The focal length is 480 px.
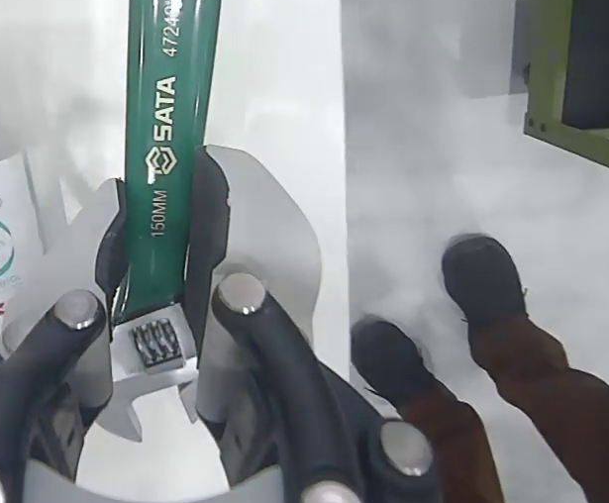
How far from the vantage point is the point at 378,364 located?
898mm

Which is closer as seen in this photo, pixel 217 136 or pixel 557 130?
pixel 217 136

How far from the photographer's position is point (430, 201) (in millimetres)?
847

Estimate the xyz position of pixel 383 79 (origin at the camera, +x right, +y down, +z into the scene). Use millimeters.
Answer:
(117, -258, 744)

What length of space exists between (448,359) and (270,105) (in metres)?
0.915

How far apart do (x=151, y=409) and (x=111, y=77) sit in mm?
139

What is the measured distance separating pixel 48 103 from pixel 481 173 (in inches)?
31.07

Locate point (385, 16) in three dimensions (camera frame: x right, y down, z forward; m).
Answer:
(0.119, -0.340, 0.703)

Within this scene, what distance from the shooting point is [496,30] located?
73.8 cm

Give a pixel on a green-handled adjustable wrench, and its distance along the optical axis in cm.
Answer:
(173, 82), 10.8 cm

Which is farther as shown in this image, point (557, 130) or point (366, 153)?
point (366, 153)

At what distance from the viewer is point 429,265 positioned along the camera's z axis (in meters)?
0.901

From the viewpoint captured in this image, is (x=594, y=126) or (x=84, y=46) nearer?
(x=84, y=46)

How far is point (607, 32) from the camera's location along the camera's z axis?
2.080 feet

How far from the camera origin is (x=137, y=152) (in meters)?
0.113

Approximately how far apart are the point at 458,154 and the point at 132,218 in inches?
30.21

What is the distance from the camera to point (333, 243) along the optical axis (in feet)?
0.574

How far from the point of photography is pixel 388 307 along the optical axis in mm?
929
